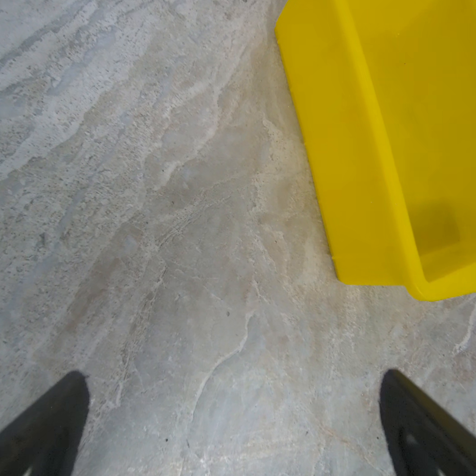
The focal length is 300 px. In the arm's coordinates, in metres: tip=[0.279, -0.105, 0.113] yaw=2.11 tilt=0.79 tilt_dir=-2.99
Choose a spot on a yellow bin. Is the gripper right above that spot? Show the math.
Yellow bin: pixel (440, 216)
Where the gripper would land: (174, 343)
Error right in the picture ≈ 0.250 m
Error up in the picture ≈ 0.094 m
Picture right, in the arm's axes = (cos(yaw), sin(yaw)) = (cos(2.11), sin(2.11)) = (-0.513, 0.858)
Picture up, in the arm's axes = (-sin(yaw), cos(yaw)) = (-0.858, -0.513)
Move = error right * picture right + error up * picture up = 0.250 * (-0.513, 0.858) + 0.094 * (-0.858, -0.513) = (-0.209, 0.166) m
Goal = tip + move = (0.279, -0.105) + (-0.209, 0.166) = (0.070, 0.061) m
Length of the move = sqrt((-0.209)^2 + 0.166^2) = 0.267 m
Lined up (within 0.02 m)? 0.267 >= 0.02, so no
